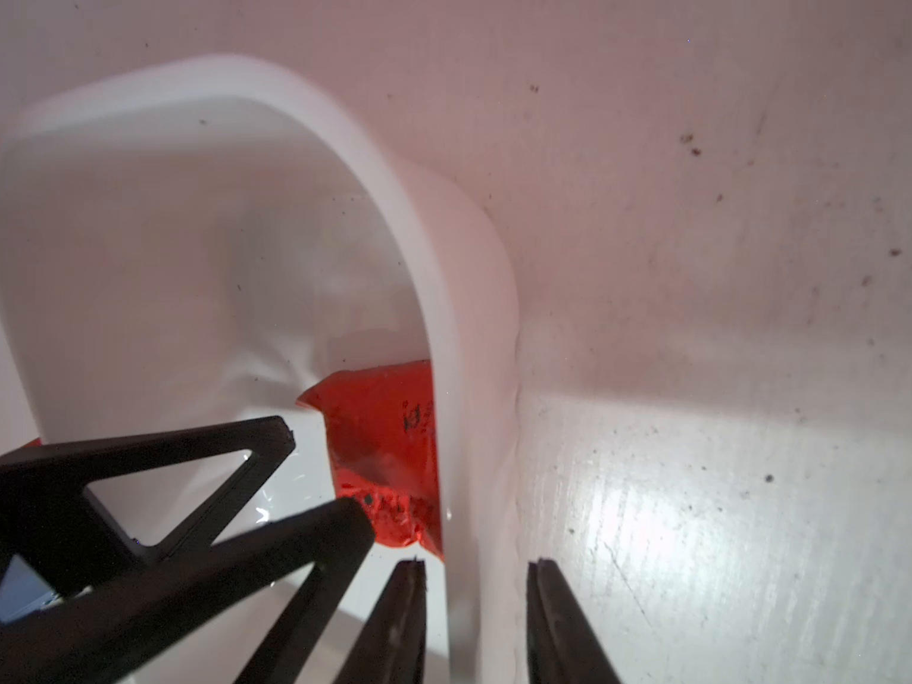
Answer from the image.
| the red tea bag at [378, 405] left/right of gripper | left |
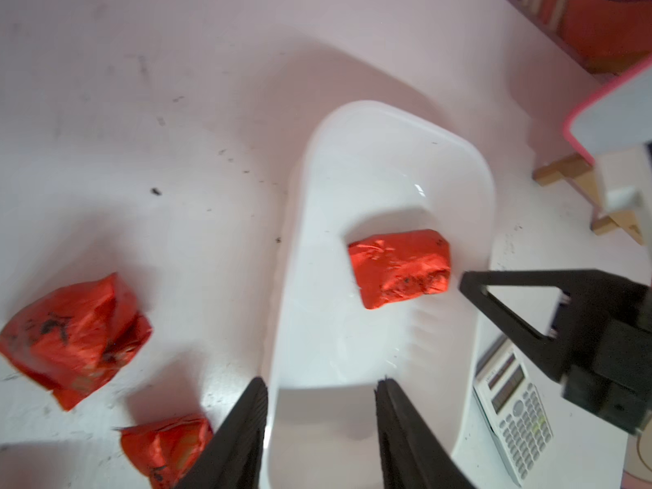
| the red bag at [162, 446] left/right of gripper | left |
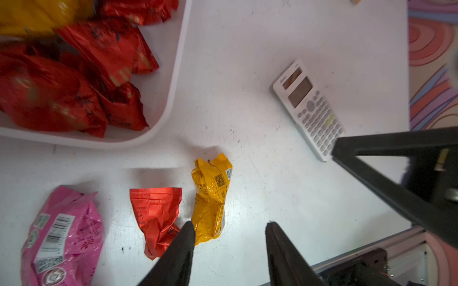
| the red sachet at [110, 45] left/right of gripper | left |
